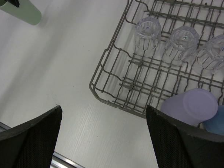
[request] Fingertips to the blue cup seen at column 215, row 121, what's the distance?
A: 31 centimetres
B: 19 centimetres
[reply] A
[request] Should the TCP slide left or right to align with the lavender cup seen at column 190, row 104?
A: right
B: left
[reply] A
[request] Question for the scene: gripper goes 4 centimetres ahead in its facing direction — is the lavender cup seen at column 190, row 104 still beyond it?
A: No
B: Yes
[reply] B
